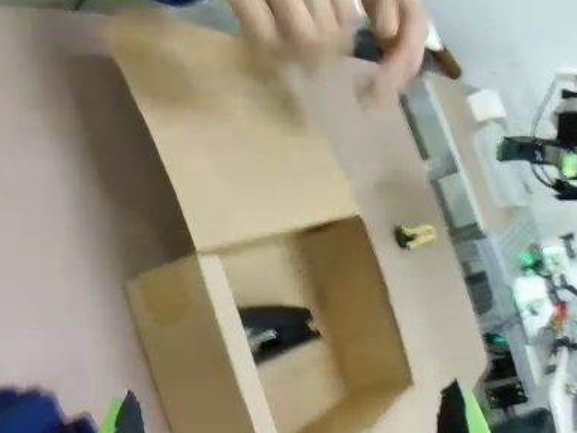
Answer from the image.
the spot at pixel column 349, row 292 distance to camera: 21.8 inches
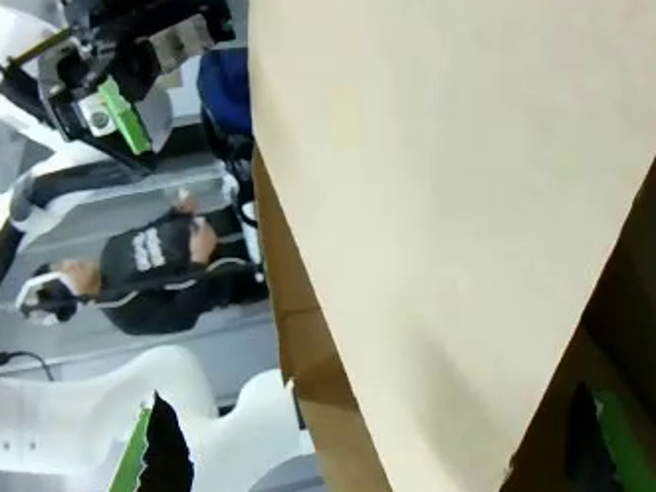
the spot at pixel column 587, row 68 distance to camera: 3.7 inches
